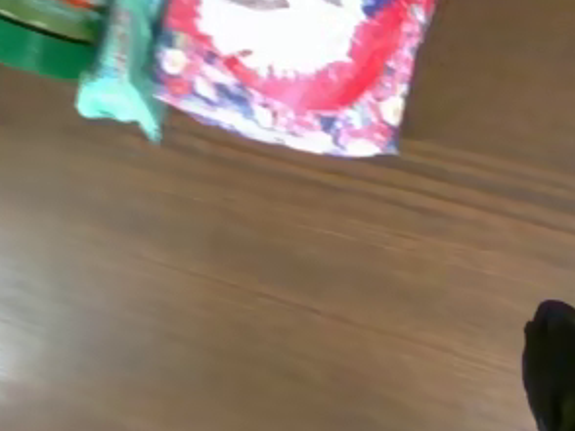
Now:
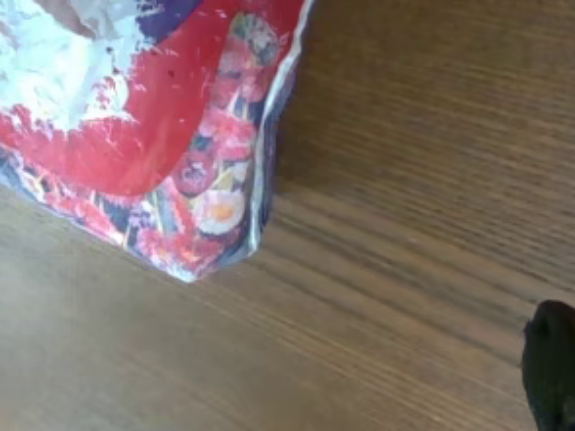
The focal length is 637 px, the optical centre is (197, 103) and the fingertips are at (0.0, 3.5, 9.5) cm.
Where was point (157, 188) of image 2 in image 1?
[359, 101]
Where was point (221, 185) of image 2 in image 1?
[398, 95]
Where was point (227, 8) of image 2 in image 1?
[407, 1]
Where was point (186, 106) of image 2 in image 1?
[383, 51]
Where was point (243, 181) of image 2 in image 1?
[407, 94]
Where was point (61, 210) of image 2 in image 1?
[280, 129]
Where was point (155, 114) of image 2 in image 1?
[365, 56]
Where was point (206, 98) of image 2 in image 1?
[393, 46]
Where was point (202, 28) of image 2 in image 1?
[394, 11]
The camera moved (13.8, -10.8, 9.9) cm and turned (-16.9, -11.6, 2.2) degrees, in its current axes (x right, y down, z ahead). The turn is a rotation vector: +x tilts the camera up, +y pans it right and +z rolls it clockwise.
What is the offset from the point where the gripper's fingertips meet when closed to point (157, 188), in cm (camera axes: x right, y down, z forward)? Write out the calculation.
Match in image 1: (359, 101)
Lens distortion: small
With the camera's turn undone = (359, 101) rotated by (16.9, 11.6, -2.2) degrees = (515, -111)
Disparity in x = 515 - 157 = 358 px
Pixels from centre = 515 - 197 = 318 px
Depth = (focal length * move right - pixels from centre * move ahead) / disparity = (637 * 13.8 - 318 * 9.9) / 358 = (8790.6 - 3148.2) / 358 = 5642.4 / 358 = 15.8 cm
Right of the camera = (x - centre x) * depth / focal length = (157 - 197) * 15.8 / 637 = -1.0 cm
Down from the camera = (y - centre y) * depth / focal length = (188 - 103) * 15.8 / 637 = 2.1 cm
From the fingertips = (right, down, depth) - fingertips = (-1.0, 2.1, 15.8) - (0.0, 3.5, 9.5) = (-1.0, -1.4, 6.3) cm
Would closing now pinch that exact spot? no
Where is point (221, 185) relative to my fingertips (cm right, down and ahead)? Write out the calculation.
Match in image 1: (398, 95)
Lens distortion: small
With the camera's turn undone = (398, 95) rotated by (16.9, 11.6, -2.2) degrees = (564, -122)
Disparity in x = 564 - 221 = 343 px
Pixels from centre = 564 - 197 = 367 px
Depth = (focal length * move right - pixels from centre * move ahead) / disparity = (637 * 13.8 - 367 * 9.9) / 343 = (8790.6 - 3633.3) / 343 = 5157.3 / 343 = 15.0 cm
Right of the camera = (x - centre x) * depth / focal length = (221 - 197) * 15.0 / 637 = 0.6 cm
Down from the camera = (y - centre y) * depth / focal length = (185 - 103) * 15.0 / 637 = 1.9 cm
From the fingertips = (right, down, depth) - fingertips = (0.6, 1.9, 15.0) - (0.0, 3.5, 9.5) = (0.6, -1.6, 5.5) cm
Would closing now pinch that exact spot? no
